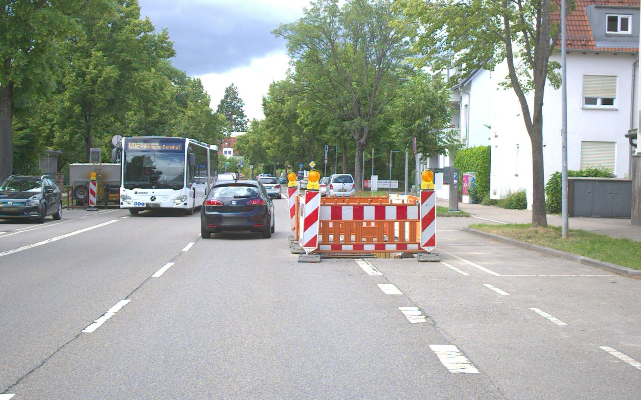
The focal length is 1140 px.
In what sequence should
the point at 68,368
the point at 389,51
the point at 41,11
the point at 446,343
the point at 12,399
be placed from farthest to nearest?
the point at 389,51
the point at 41,11
the point at 446,343
the point at 68,368
the point at 12,399

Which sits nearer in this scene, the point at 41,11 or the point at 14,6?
the point at 14,6

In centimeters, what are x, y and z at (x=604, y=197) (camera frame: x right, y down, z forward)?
(989, 4, 3955)

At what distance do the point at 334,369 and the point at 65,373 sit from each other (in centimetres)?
211

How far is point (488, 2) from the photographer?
94.9 ft

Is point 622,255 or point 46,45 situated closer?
point 622,255

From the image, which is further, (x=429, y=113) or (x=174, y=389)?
(x=429, y=113)

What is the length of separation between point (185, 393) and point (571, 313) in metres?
6.28

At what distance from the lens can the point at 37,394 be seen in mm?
8102

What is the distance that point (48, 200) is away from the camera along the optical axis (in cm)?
3595

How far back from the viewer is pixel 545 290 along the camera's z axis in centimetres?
1567

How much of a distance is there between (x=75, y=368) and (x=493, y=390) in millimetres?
3316

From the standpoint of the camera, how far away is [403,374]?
897 centimetres

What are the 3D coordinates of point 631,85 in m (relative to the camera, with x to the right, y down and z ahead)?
(12.79, -4.47, 46.66)

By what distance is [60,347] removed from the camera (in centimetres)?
1033

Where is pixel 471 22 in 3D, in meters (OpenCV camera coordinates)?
(3.53, -3.98, 26.41)

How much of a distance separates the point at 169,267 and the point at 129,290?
3.95 meters

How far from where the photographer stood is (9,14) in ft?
150

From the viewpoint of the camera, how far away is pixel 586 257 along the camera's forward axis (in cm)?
2088

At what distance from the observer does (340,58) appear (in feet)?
259

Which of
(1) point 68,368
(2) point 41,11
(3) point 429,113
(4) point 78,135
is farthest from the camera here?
(4) point 78,135

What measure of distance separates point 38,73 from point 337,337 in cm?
3464

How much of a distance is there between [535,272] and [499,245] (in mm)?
6994
